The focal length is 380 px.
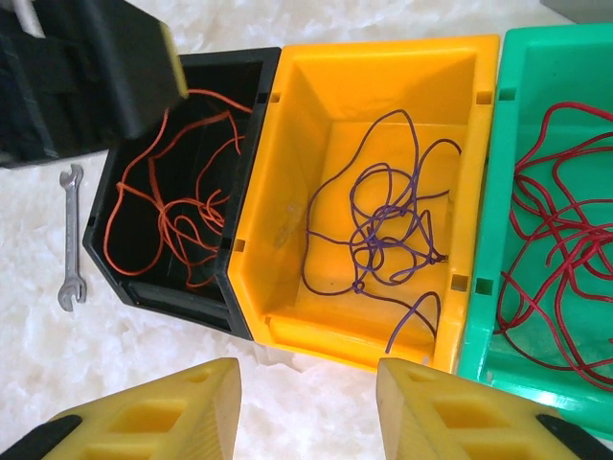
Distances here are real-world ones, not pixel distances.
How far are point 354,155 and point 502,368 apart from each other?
0.165 meters

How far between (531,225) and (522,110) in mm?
67

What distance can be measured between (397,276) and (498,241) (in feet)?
0.303

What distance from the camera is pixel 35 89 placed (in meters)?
0.129

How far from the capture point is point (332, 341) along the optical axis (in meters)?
0.215

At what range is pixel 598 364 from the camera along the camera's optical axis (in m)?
0.180

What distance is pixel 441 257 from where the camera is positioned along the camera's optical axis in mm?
221

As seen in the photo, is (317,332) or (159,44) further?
(317,332)

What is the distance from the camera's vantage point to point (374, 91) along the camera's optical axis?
0.235m

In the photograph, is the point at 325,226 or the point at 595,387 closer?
the point at 595,387

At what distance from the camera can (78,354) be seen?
339 millimetres

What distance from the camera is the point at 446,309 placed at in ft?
0.537

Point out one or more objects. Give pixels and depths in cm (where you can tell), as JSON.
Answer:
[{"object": "small wrench", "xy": [69, 240], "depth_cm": 36.9}, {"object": "dark purple cables", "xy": [379, 240]}, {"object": "bare worktop", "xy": [124, 347], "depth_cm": 32.1}, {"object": "green bin", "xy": [522, 76], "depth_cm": 17.1}, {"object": "orange cables", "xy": [172, 201]}, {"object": "black bin", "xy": [164, 292], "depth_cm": 26.5}]

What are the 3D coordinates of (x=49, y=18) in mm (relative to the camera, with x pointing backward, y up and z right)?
(-136, 78, -94)

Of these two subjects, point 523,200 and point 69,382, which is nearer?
point 523,200

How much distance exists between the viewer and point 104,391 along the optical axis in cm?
31.9

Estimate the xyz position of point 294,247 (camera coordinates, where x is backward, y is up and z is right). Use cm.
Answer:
(-25.6, -0.9, -0.8)

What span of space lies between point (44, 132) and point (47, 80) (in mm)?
18
